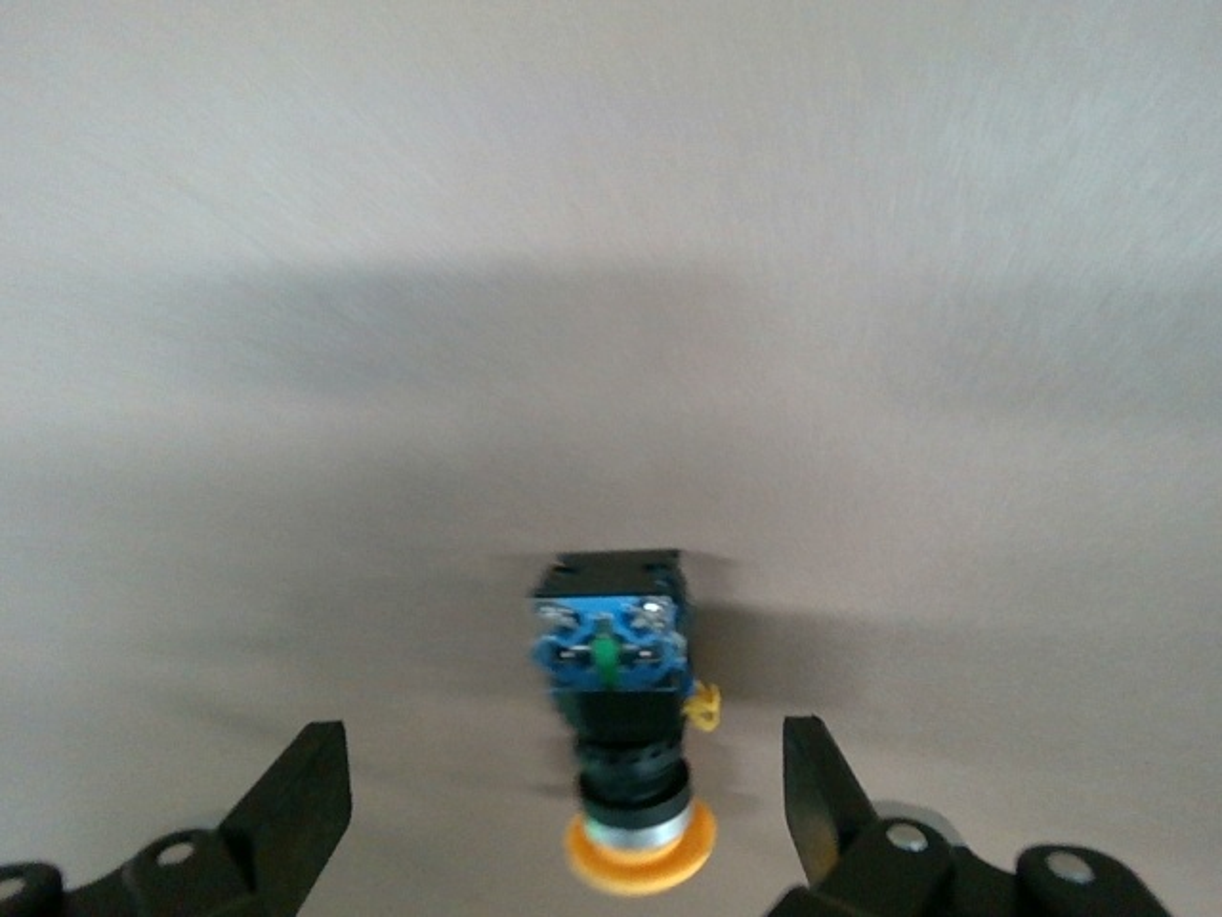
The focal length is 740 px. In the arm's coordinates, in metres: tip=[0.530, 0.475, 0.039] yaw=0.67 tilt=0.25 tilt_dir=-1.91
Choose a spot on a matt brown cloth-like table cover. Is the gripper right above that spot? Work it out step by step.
Matt brown cloth-like table cover: pixel (611, 287)
Going straight down, the gripper lands at: (576, 708)
Error right in the picture: about 0.003 m
Error up in the picture: about 0.095 m
Picture right, in the arm's axes = (cos(yaw), sin(yaw)) = (cos(0.67), sin(0.67)) = (0.784, 0.621)
Picture up, in the arm's axes = (-sin(yaw), cos(yaw)) = (-0.621, 0.784)
Move = error right * picture right + error up * picture up = 0.003 * (0.784, 0.621) + 0.095 * (-0.621, 0.784) = (-0.057, 0.076) m
Target = tip + move = (0.530, 0.475) + (-0.057, 0.076) = (0.473, 0.551) m
Distance to move = sqrt((-0.057)^2 + 0.076^2) = 0.095 m
Lined up (within 0.02 m)? 0.095 >= 0.02, so no
